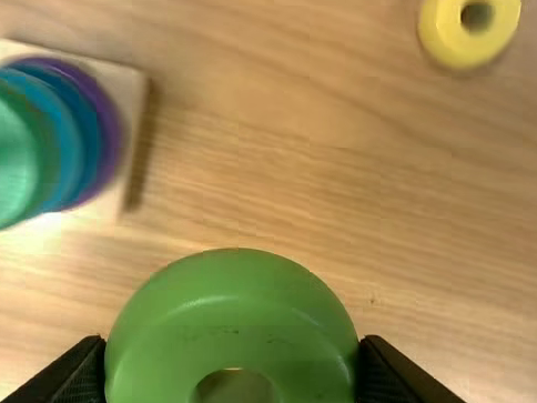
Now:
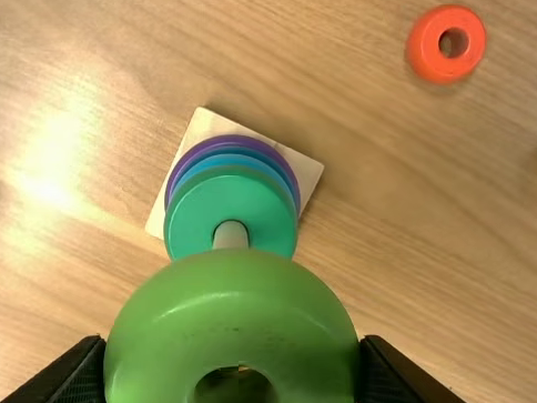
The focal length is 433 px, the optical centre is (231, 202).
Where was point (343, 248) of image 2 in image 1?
[206, 166]
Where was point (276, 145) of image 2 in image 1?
[81, 62]
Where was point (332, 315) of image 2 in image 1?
on the gripper
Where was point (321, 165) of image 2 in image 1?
[136, 74]
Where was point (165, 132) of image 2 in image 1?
out of view
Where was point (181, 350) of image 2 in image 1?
moved
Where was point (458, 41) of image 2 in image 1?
out of view
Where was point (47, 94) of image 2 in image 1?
out of view
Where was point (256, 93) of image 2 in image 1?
[56, 9]
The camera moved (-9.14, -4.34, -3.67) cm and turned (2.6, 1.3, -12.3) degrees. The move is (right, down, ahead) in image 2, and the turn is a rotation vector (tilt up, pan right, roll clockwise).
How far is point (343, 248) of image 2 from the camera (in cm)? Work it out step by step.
In image 1: (206, 166)
Lens distortion: small
Without the rotation = (206, 166) rotated by (-2.6, -1.3, 12.3) degrees = (202, 180)
Disparity in x = 202 − 343 = -141 px
Pixels from centre = 202 − 231 = -29 px
Depth = (focal length × move right − pixels from centre × move ahead) / disparity = (433 × (-9.14) − (-29) × (-3.67)) / (-141) = (-3957.62 − 106.43) / (-141) = -4064.05 / (-141) = 28.8 cm
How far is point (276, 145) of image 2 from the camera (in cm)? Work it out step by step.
In image 1: (81, 62)
Lens distortion: small
Without the rotation = (81, 62) rotated by (-2.6, -1.3, 12.3) degrees = (103, 53)
Disparity in x = 103 − 276 = -173 px
Pixels from centre = 103 − 231 = -128 px
Depth = (focal length × move right − pixels from centre × move ahead) / disparity = (433 × (-9.14) − (-128) × (-3.67)) / (-173) = (-3957.62 − 469.76) / (-173) = -4427.38 / (-173) = 25.6 cm
